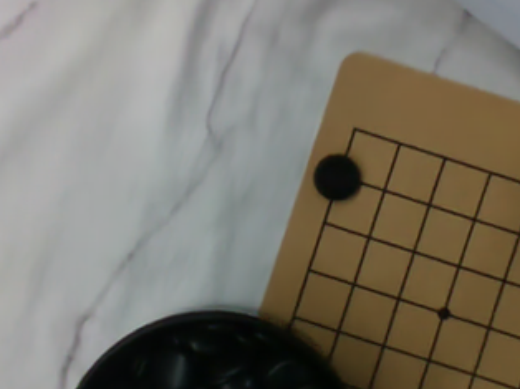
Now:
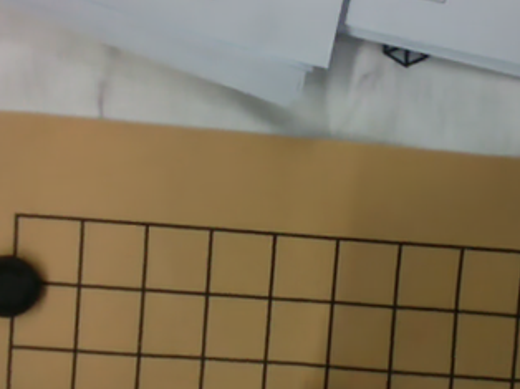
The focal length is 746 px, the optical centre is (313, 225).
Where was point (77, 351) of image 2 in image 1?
[370, 238]
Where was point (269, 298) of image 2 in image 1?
[518, 234]
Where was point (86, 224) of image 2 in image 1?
[402, 147]
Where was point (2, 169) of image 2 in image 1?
[354, 93]
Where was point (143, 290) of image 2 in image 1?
[429, 205]
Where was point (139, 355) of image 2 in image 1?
[414, 252]
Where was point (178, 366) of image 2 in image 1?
[439, 268]
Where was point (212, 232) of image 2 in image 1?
[490, 175]
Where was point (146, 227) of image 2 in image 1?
[444, 160]
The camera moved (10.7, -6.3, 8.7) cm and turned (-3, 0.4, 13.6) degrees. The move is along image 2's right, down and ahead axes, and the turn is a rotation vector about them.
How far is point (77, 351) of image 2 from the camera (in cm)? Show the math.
Match in image 1: (370, 238)
Lens distortion: small
Without the rotation = (370, 238) rotated by (3, -0.4, -13.6) degrees = (362, 186)
Shift in x = 362 - 77 = 285 px
Pixels from centre = 362 - 313 = 49 px
Depth = (focal length * move right - pixels from centre * move ahead) / shift = (746 * 10.7 - 49 * 8.7) / 285 = (7982.2 - 426.3) / 285 = 7555.9 / 285 = 26.5 cm
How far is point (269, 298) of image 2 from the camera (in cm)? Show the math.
Match in image 1: (518, 234)
Lens distortion: small
Without the rotation = (518, 234) rotated by (3, -0.4, -13.6) degrees = (505, 147)
Shift in x = 505 - 269 = 236 px
Pixels from centre = 505 - 313 = 192 px
Depth = (focal length * move right - pixels from centre * move ahead) / shift = (746 * 10.7 - 192 * 8.7) / 236 = (7982.2 - 1670.4) / 236 = 6311.8 / 236 = 26.7 cm
